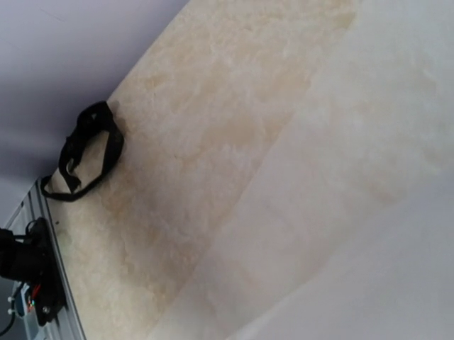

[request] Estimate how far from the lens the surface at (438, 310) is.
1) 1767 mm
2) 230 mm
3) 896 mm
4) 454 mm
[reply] 2
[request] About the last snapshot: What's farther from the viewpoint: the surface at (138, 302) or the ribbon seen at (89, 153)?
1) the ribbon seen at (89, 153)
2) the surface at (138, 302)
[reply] 1
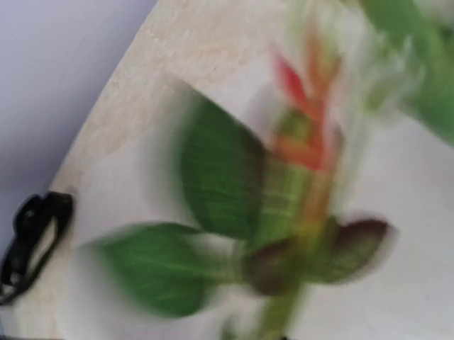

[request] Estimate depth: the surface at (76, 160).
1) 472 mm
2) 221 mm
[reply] 1
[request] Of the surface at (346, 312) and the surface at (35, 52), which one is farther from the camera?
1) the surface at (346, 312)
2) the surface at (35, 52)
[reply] 2
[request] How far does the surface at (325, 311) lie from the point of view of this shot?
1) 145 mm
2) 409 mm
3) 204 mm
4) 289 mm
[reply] 3
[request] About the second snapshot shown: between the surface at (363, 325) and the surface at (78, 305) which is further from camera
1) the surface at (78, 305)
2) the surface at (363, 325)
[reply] 1
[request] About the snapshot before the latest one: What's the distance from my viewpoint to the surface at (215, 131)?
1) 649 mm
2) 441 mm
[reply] 2
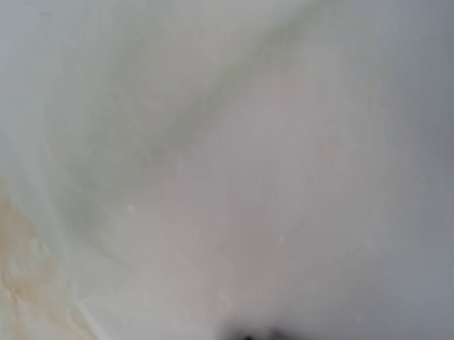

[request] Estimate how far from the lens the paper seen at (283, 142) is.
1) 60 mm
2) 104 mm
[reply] 2
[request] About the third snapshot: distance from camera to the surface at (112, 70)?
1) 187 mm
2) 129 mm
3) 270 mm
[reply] 2
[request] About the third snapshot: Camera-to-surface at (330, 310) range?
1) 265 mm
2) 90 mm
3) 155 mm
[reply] 2
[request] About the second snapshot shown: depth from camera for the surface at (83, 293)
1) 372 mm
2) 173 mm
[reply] 1
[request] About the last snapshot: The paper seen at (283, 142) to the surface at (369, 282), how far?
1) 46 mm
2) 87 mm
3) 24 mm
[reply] 1
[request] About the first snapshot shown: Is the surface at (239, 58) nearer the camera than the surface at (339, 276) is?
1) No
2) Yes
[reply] 1
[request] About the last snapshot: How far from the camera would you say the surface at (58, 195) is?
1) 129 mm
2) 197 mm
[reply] 1
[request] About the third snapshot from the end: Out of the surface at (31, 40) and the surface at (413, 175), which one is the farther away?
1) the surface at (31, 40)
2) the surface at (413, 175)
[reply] 1
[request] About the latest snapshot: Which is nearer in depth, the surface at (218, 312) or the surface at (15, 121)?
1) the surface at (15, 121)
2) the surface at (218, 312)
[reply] 2
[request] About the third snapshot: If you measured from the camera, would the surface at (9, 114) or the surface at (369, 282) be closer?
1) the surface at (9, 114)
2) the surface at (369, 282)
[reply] 2
